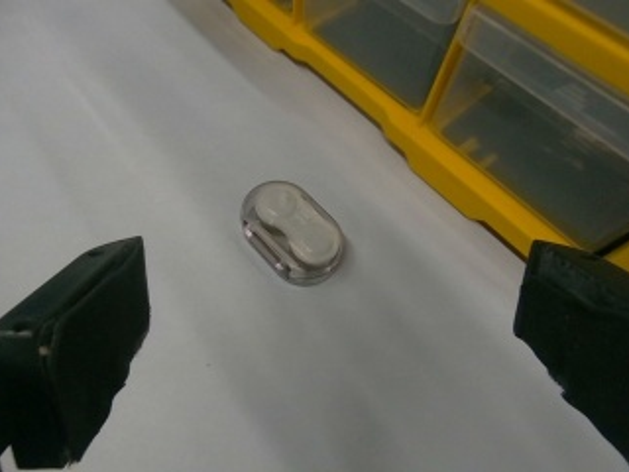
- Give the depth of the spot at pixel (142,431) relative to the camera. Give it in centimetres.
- Around 19.5 centimetres
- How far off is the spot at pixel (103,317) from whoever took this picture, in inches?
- Around 2.8 inches
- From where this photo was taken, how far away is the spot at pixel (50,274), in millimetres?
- Around 227 millimetres
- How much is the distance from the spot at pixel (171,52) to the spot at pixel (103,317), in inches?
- Around 11.9 inches
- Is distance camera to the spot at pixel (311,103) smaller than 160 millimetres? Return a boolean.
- False
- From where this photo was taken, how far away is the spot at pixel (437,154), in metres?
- Around 0.260 metres
